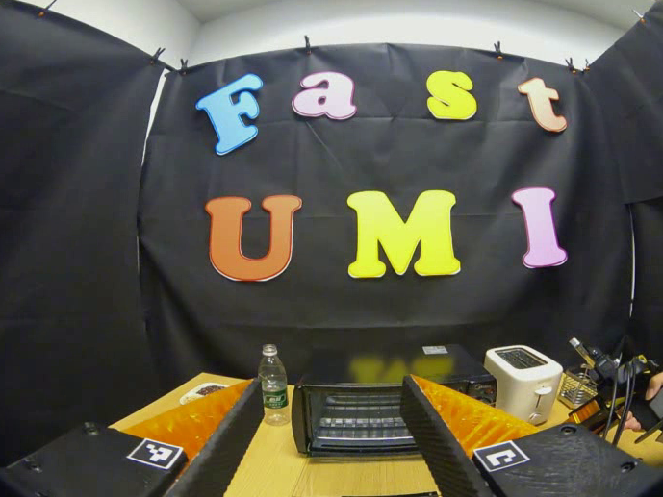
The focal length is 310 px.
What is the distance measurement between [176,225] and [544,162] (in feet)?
4.054

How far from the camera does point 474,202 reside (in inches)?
33.13

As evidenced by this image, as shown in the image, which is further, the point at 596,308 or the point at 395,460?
the point at 596,308

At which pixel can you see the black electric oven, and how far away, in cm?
(353, 405), 55.4 cm

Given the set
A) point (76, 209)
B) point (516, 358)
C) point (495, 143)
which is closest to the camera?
point (516, 358)

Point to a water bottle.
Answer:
(273, 388)

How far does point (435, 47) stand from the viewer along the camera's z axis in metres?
0.904

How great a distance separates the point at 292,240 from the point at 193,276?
0.335 m

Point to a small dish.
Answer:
(204, 390)

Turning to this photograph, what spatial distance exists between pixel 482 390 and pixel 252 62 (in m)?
1.319

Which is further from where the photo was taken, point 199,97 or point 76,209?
point 199,97

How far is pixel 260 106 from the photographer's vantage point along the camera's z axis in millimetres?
938

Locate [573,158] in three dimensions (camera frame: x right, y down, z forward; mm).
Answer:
(814, -350, 755)

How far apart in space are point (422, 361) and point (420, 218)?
0.496 metres

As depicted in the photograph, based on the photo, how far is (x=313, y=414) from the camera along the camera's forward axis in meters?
0.428

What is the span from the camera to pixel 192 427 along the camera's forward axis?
0.286 ft

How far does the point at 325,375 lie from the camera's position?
0.449 meters

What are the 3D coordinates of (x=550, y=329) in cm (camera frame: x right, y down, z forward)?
(67.7, 28.4, 74.4)

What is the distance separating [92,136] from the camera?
2.224 feet

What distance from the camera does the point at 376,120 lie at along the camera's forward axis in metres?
0.900
